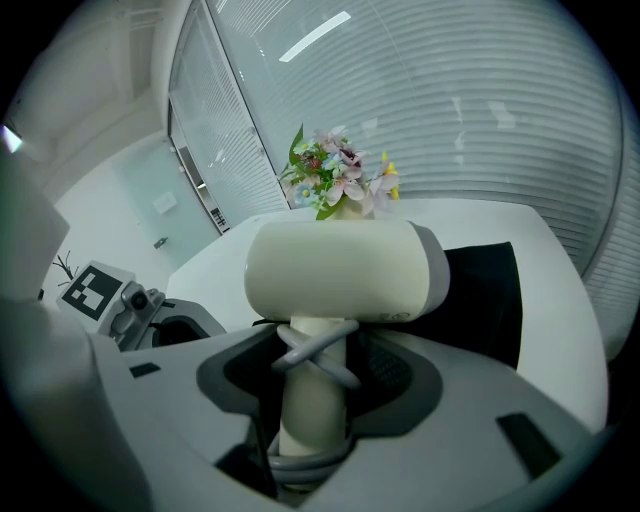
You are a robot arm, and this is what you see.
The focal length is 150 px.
1. Quick sanity check: the surface at (x=427, y=266) more than 2 in out from the camera?
Yep.
2. Looking at this photo, would you say the surface at (x=332, y=231) is nearer to the camera than the surface at (x=194, y=217)?
Yep.
3. How far is the surface at (x=287, y=180) away from the surface at (x=353, y=217) in inches? Round it.
The vector from the surface at (x=287, y=180) to the surface at (x=353, y=217) has a length of 6 in.
4. Estimate how far the surface at (x=332, y=231) lies from the surface at (x=194, y=217) in the physical scene. (in inches) Round it.
The actual distance between the surface at (x=194, y=217) and the surface at (x=332, y=231) is close to 99 in.
